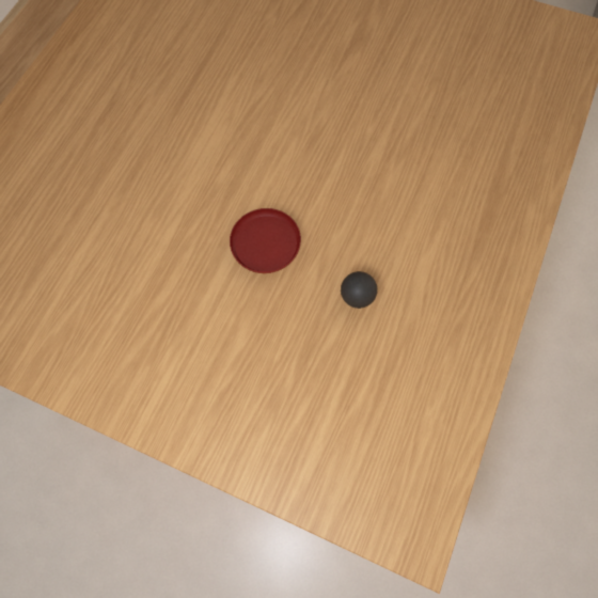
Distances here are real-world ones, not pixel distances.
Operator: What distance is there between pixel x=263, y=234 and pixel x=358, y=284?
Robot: approx. 227 millimetres
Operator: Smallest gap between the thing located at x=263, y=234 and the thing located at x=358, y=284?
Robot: approx. 103 millimetres
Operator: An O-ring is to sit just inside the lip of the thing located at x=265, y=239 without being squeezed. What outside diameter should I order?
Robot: approx. 132 millimetres
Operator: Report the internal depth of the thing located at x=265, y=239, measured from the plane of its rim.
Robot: approx. 16 millimetres
